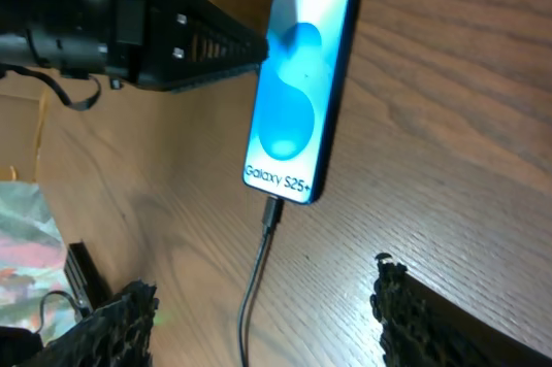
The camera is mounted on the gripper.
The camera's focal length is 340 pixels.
Lining up the fingers on the phone @ (312, 20) means moving them 4.2 cm right and 7.6 cm up.
In the pointing direction, the distance still to close between the jaws and the phone @ (312, 20) is 18.8 cm.
